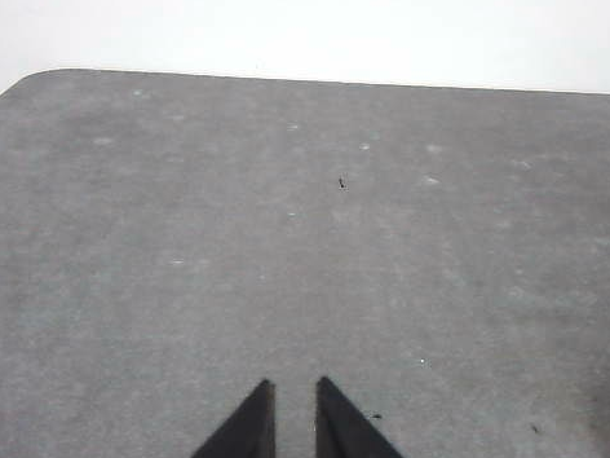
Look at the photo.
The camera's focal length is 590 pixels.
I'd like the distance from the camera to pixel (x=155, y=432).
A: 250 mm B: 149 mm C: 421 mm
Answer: A: 250 mm
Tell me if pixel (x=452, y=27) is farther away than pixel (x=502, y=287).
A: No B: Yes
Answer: B: Yes
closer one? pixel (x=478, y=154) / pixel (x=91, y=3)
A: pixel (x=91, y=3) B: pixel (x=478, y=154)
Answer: B: pixel (x=478, y=154)
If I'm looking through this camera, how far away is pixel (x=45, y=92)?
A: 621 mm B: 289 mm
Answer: A: 621 mm
